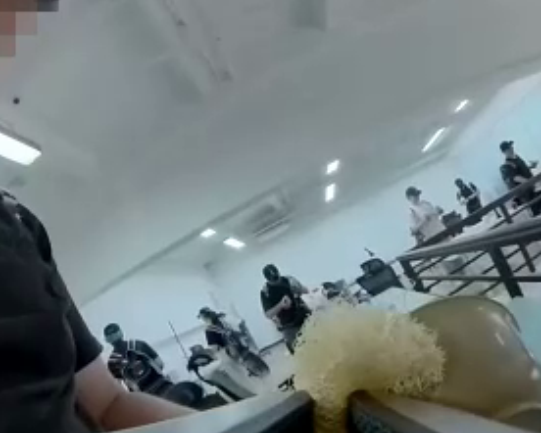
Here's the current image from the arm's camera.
pixel (195, 171) z-depth = 3.05 meters
farther from lens, pixel (253, 4) or pixel (65, 259) = Pixel (65, 259)
pale yellow scrubber pixel = (363, 349)
